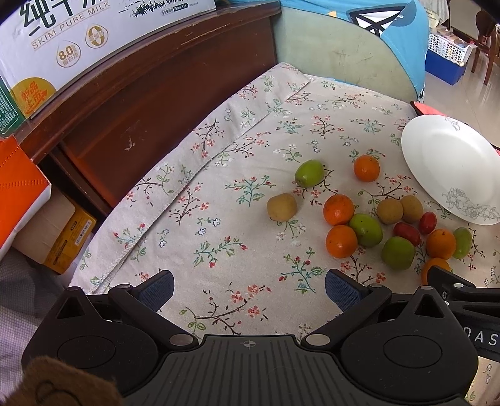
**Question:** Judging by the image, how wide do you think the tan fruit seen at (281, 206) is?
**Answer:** About 3.1 centimetres

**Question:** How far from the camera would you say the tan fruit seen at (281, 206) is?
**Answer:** About 22.4 centimetres

